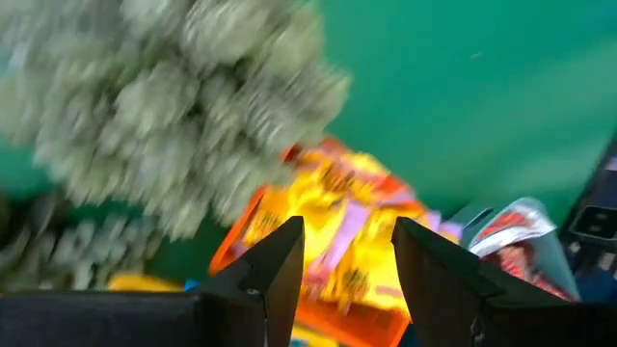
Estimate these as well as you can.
Prompt: Give the depth of the surface at [210, 121] relative to the camera. In cm, please. Leave out the unit.
Response: 12.8

Prompt: In three-dimensional space, how far apart are the surface at [403, 66] and the surface at [285, 255] in cm? Leave out the unit.
Response: 27.1

Prompt: Which object, the surface at [285, 255] or the surface at [403, 66], has more distance to the camera?
Response: surface at [403, 66]

